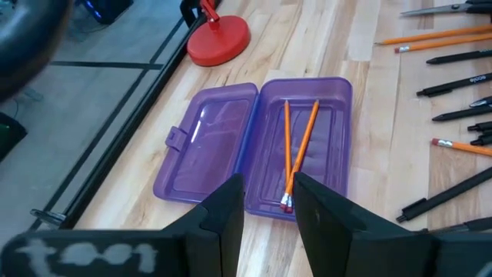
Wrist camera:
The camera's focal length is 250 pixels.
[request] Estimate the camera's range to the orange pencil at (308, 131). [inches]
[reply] 15 inches
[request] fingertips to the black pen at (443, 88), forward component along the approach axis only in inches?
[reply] 10 inches
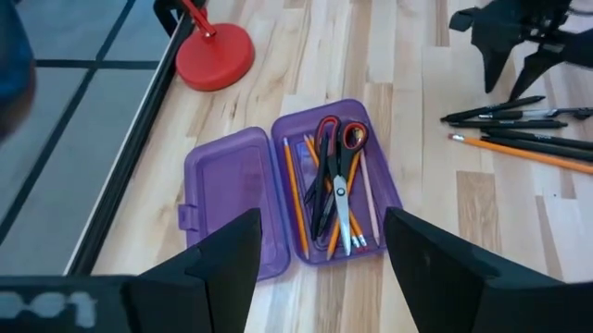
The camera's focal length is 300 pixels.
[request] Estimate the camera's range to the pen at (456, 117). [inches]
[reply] 17 inches
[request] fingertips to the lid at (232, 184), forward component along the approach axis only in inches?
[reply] 12 inches
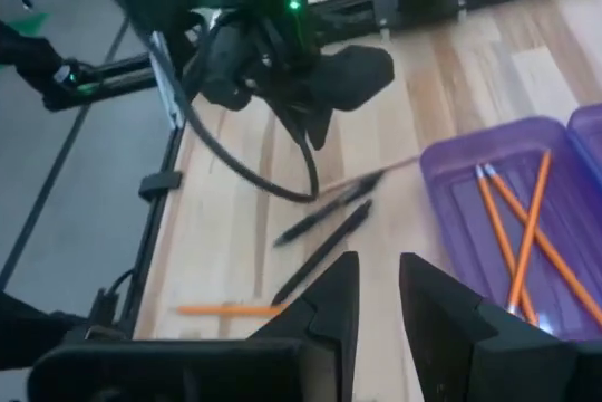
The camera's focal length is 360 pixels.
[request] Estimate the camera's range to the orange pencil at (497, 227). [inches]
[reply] 13 inches
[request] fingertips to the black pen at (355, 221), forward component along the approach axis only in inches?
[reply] 10 inches
